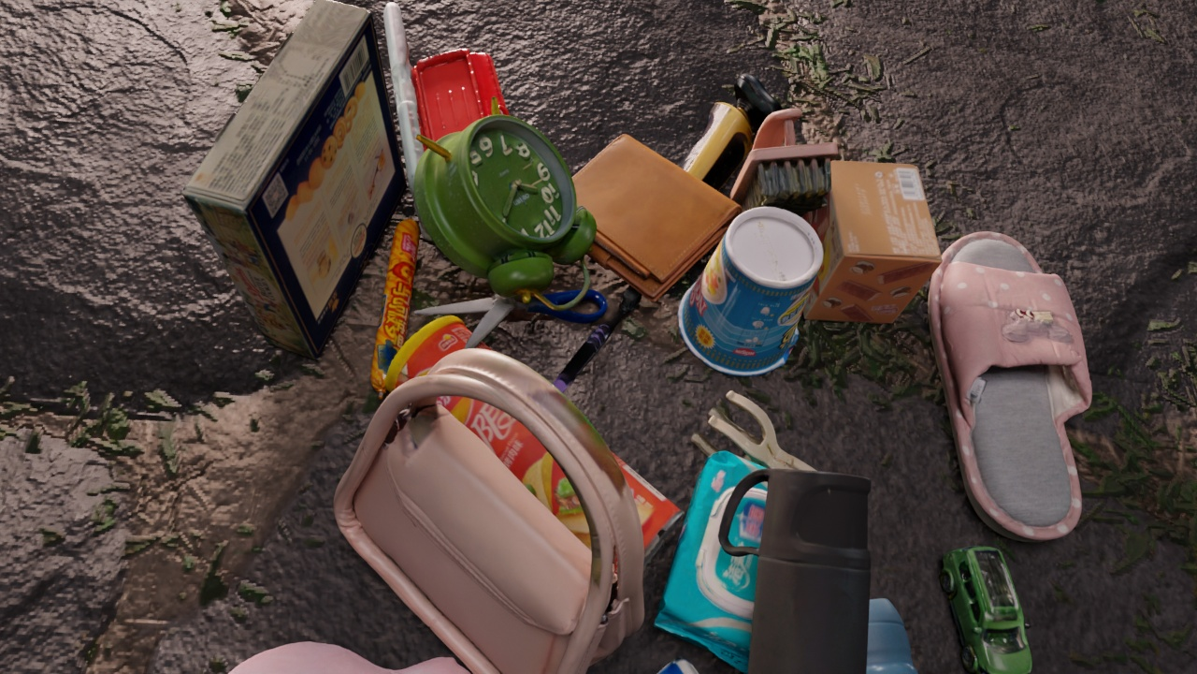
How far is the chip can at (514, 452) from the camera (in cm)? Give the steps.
Opposite edges: (403, 343), (664, 540)
True span across the view ~ 22.3 cm
Span in the image = sqrt((664 - 403)**2 + (540 - 343)**2) = 327 px
Focal length ~ 860 px
Depth = focal length * true span / span in the image = 860 * 22.3 / 327 = 58.6 cm
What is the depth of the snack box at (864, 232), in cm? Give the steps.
Opposite edges: (875, 162), (875, 323)
True span across the view ~ 12.9 cm
Span in the image = 323 - 162 = 161 px
Depth = focal length * true span / span in the image = 860 * 12.9 / 161 = 68.9 cm
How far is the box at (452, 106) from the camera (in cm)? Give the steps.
Opposite edges: (385, 5), (412, 184)
True span across the view ~ 14.9 cm
Span in the image = sqrt((412 - 385)**2 + (184 - 5)**2) = 181 px
Depth = focal length * true span / span in the image = 860 * 14.9 / 181 = 70.8 cm
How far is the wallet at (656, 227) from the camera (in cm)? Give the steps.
Opposite edges: (579, 169), (702, 257)
True span across the view ~ 12.2 cm
Span in the image = sqrt((702 - 579)**2 + (257 - 169)**2) = 151 px
Depth = focal length * true span / span in the image = 860 * 12.2 / 151 = 69.5 cm
